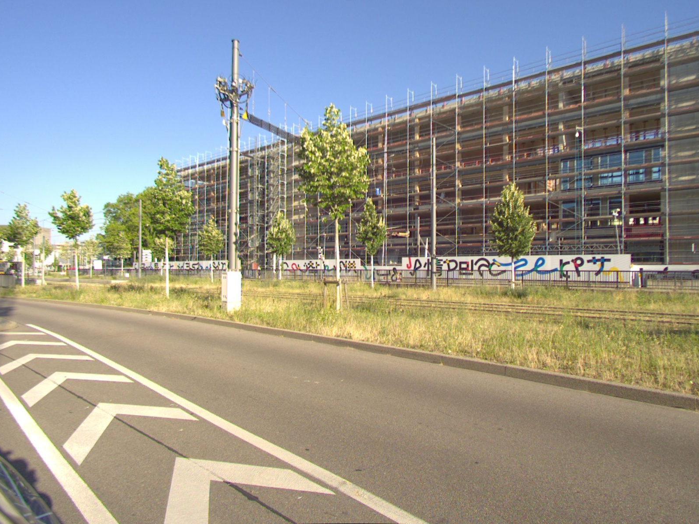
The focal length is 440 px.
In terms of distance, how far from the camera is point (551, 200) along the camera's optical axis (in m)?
41.0

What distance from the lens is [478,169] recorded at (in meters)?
45.8

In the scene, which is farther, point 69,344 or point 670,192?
point 670,192

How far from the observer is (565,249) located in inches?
1623

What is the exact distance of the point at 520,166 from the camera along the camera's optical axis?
44329 mm

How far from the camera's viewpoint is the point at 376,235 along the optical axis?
3065cm

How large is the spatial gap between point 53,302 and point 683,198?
44.7 m

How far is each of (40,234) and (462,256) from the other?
1523 inches

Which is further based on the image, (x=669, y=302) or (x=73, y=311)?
(x=669, y=302)

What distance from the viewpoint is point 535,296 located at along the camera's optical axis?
22.0 meters

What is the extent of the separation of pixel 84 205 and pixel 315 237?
36421 millimetres

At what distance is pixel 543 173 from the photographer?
4701 cm

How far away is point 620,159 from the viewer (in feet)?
125

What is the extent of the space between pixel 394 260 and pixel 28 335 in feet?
149

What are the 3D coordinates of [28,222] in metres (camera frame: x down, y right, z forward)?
(-2.83, -23.31, 31.87)

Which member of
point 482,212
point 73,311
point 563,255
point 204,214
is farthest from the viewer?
point 204,214

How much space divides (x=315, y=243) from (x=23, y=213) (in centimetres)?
3600

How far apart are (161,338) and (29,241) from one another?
29776mm

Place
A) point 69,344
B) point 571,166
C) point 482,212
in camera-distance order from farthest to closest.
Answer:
1. point 482,212
2. point 571,166
3. point 69,344

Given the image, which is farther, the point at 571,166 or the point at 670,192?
the point at 571,166

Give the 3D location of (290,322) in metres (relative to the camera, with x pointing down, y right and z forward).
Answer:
(1.40, -1.41, 10.46)

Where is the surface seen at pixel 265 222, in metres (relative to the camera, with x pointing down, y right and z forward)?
(-5.77, -12.44, 65.06)

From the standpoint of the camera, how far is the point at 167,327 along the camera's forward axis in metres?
10.8
